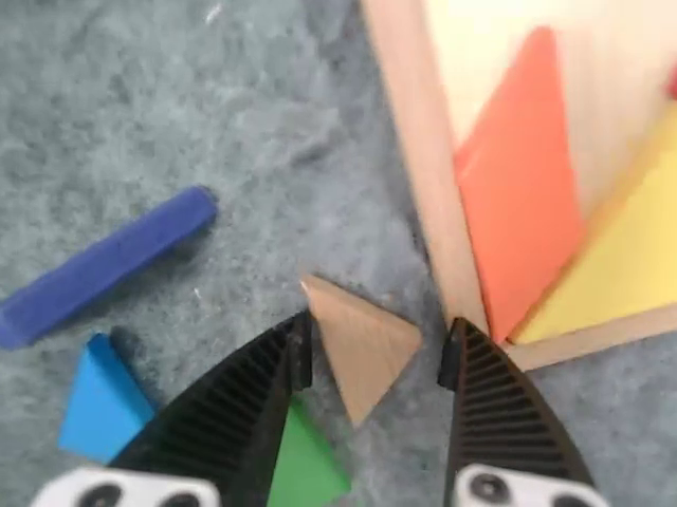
What is the true 3D distance from the square wooden tray located at [419, 157] to the grey carpet located at [159, 95]? A rough figure will do.
Roughly 58 mm
Along the viewing direction, how far away is the grey carpet located at [159, 95]? A rough figure will do.
Roughly 105 mm
Checking: how far is the orange triangle located at [517, 227] from my camera right now? A rough figure will do.
Roughly 115 mm
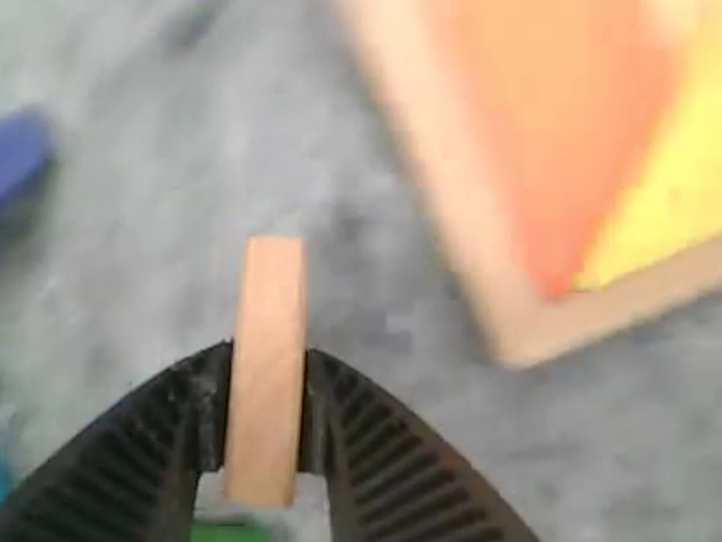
What is the true 3D distance from the tray located at [403, 83] to point [147, 188]? A rough figure will do.
Roughly 42 mm
Along the viewing direction, how far away is the tray located at [403, 83]? A rough figure will do.
Roughly 111 mm
Checking: how far is point [75, 424] from my camera right now? A rough figure will do.
Roughly 135 mm
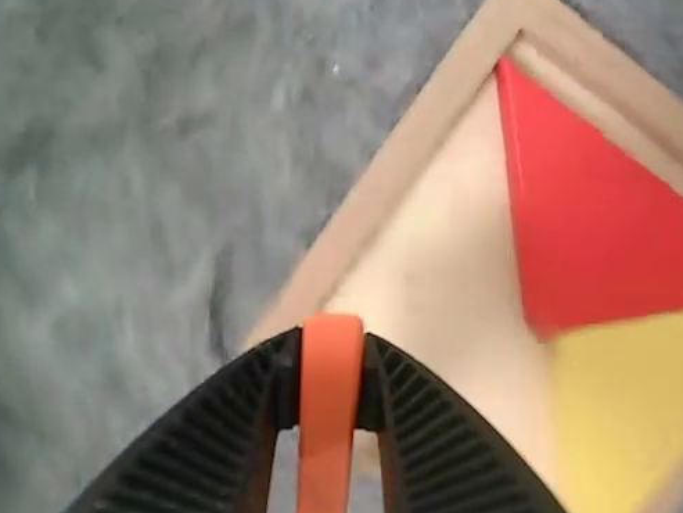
What is the true 3D distance from the tray located at [383, 172] to the red triangle located at [608, 223]? A rough figure will do.
Roughly 58 mm
Along the viewing direction, how far away is the tray located at [383, 172]? A rough figure will do.
Roughly 156 mm
Checking: how far is point [579, 406] from my camera right now? A rough figure will do.
Roughly 167 mm
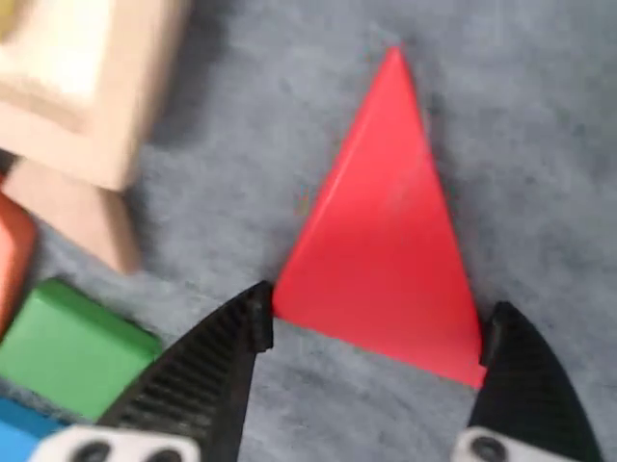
What is the true 3D distance from the red triangle located at [386, 221] to point [361, 73]? A rough figure will do.
Roughly 34 mm
Along the viewing direction, how far away is the red triangle located at [386, 221]? A rough figure will do.
Roughly 104 mm
Checking: how far is point [227, 442] from my camera right now? A rough figure will do.
Roughly 84 mm
